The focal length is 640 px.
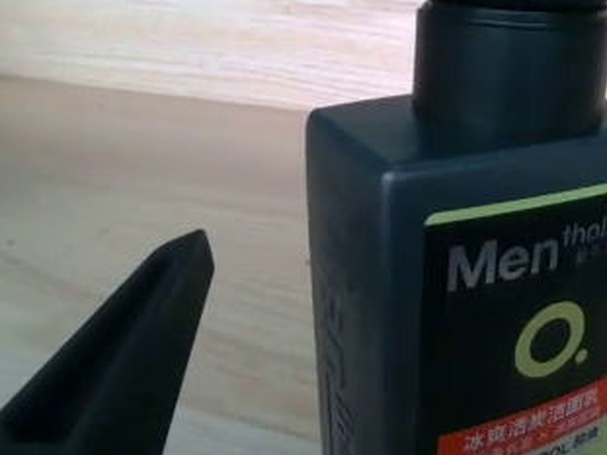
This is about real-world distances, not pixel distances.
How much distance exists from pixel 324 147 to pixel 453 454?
0.06m

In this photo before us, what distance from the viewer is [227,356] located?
21.4cm

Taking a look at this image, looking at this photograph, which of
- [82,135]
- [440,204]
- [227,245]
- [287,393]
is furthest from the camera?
[82,135]

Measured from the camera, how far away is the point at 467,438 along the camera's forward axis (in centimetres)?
10.7

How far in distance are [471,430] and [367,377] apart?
0.070 ft

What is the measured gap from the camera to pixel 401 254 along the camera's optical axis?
0.294 feet

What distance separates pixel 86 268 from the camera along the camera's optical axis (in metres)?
0.27

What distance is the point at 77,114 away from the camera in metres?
0.47

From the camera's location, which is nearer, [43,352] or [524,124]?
[524,124]

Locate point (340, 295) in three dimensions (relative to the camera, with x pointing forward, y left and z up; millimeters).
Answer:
(107, -6, -12)

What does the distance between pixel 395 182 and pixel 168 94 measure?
45.6cm

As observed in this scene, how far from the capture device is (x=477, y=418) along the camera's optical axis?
10.6 cm

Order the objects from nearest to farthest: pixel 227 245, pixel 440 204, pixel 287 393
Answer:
pixel 440 204 < pixel 287 393 < pixel 227 245

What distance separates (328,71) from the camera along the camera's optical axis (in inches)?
17.62

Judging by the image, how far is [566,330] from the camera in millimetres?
105

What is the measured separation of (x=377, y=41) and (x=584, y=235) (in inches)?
13.61

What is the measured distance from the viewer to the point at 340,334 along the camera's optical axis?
111mm

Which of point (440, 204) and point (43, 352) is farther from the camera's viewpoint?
point (43, 352)

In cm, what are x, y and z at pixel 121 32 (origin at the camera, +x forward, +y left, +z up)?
(51.0, 12.9, 14.2)

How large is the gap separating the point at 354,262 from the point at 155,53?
1.454ft

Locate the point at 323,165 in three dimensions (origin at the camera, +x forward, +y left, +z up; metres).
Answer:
(0.105, -0.003, 0.010)

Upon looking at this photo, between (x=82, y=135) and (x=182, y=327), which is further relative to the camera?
(x=82, y=135)

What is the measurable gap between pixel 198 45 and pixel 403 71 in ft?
0.50
